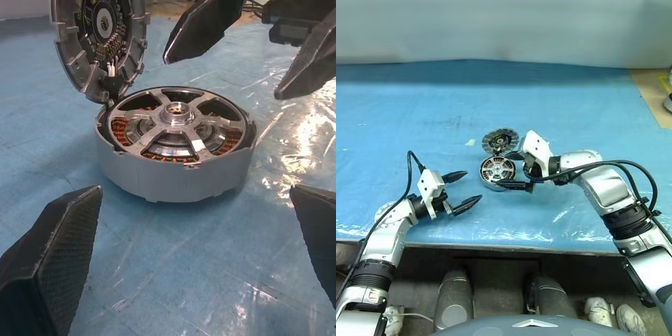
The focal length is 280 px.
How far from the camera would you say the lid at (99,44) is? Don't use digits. Sixteen centimetres
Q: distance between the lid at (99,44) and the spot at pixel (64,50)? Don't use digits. Four centimetres
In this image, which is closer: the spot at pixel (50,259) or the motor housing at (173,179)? The spot at pixel (50,259)
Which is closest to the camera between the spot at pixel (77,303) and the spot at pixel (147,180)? The spot at pixel (77,303)
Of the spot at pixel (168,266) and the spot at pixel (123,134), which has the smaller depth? The spot at pixel (168,266)
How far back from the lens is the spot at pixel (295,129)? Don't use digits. Twenty-three centimetres
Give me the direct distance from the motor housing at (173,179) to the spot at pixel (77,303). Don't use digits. Seven centimetres
